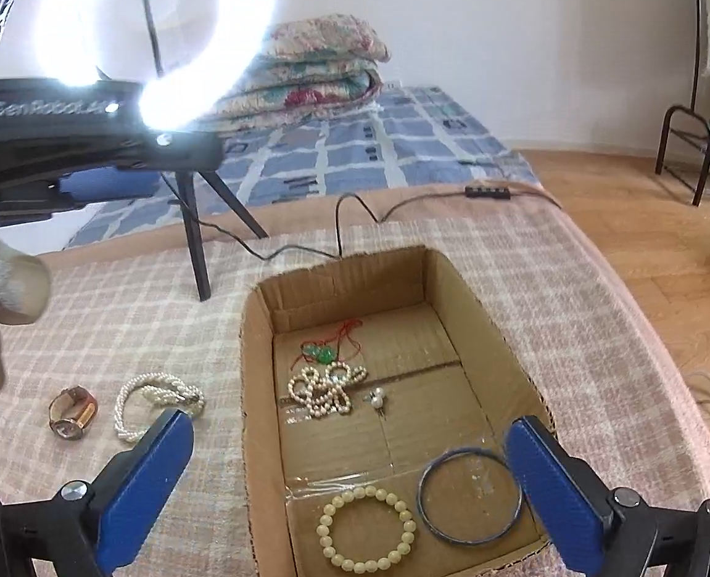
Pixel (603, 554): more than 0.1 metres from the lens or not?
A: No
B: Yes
A
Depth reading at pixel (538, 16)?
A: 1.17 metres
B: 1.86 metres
A
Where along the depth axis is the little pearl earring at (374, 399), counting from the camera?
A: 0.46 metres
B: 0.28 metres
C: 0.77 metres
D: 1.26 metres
B
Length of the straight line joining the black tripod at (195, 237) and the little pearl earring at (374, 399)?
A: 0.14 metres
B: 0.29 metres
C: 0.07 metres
B
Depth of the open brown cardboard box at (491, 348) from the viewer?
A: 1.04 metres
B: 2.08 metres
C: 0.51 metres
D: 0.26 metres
D
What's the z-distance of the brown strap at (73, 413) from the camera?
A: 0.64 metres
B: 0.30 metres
B
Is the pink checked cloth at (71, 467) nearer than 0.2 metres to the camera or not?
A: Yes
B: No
B
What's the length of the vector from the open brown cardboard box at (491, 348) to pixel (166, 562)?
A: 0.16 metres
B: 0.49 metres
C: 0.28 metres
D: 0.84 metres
C
